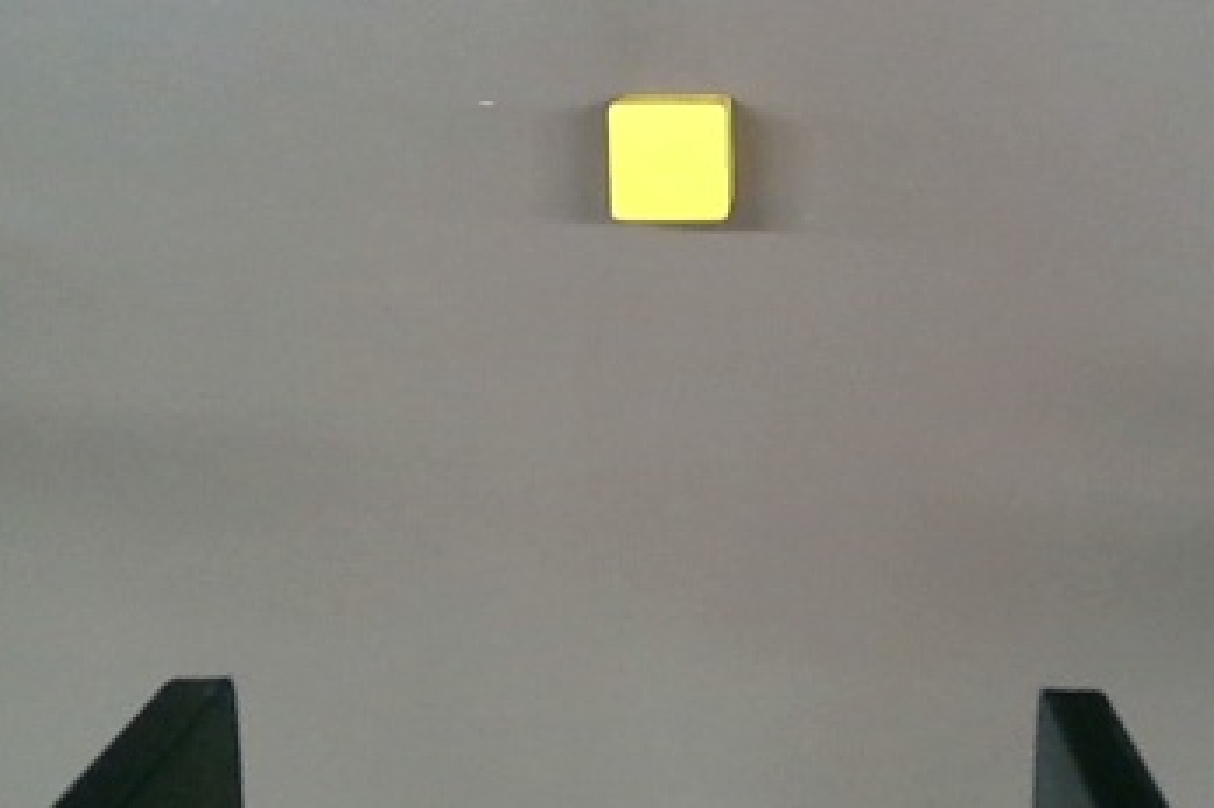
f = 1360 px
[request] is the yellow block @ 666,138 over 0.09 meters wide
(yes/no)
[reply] No.
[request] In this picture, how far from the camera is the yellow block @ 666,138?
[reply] The yellow block @ 666,138 sits about 0.565 meters away.
